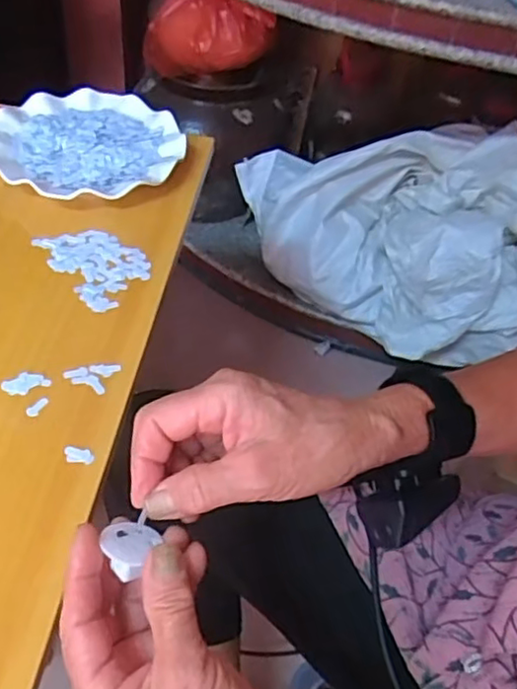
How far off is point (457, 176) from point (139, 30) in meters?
0.67

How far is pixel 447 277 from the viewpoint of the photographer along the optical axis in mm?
983

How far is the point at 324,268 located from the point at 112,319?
624mm

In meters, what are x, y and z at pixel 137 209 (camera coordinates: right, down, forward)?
(-0.112, -0.122, 0.591)

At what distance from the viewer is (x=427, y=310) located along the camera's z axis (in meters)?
1.02

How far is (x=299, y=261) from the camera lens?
1.09m

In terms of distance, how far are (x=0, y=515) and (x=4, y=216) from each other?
0.30 m

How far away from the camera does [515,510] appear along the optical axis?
0.46 m

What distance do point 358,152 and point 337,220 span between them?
0.11 m

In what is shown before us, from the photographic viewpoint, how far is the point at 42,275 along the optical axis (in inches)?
20.13

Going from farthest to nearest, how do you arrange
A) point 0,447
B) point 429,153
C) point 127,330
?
point 429,153, point 127,330, point 0,447

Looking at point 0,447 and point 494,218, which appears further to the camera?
point 494,218

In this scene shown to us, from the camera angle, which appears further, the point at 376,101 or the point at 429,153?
the point at 376,101

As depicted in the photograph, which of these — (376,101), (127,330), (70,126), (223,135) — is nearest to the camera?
(127,330)

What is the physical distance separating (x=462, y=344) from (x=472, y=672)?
0.78m

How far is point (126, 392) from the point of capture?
17.01 inches

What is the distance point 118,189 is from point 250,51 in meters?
0.65

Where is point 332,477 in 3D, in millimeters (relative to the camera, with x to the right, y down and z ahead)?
(37, 67, 318)

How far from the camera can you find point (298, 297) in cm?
116.6

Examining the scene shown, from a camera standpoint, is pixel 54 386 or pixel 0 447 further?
pixel 54 386

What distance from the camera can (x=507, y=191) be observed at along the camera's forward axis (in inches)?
39.41

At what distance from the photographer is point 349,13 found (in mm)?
819

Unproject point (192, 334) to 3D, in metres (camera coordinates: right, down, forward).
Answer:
(-0.140, -0.019, 1.344)
